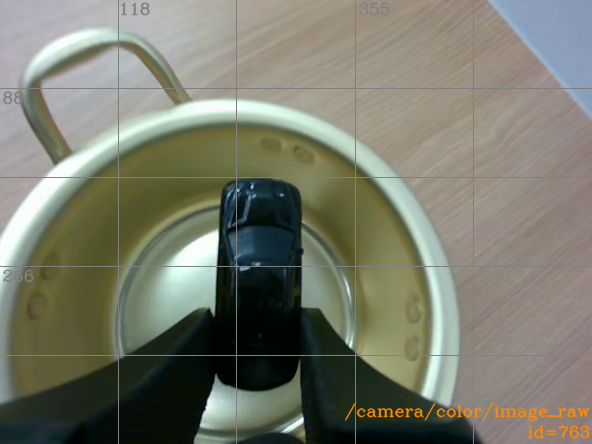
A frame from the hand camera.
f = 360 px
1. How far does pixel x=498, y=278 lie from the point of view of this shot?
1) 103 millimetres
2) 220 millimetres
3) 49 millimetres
2
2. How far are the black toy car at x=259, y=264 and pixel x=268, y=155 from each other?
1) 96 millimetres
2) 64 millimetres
2
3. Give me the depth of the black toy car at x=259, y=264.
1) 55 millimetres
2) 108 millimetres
2
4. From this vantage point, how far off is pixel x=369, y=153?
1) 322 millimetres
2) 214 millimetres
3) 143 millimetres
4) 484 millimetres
3
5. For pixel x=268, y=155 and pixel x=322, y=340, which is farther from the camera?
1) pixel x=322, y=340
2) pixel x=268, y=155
2
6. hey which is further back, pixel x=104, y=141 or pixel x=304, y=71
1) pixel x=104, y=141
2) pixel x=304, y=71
2
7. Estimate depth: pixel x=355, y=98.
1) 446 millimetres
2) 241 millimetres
2
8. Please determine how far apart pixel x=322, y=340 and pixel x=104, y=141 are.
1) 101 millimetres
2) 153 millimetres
1
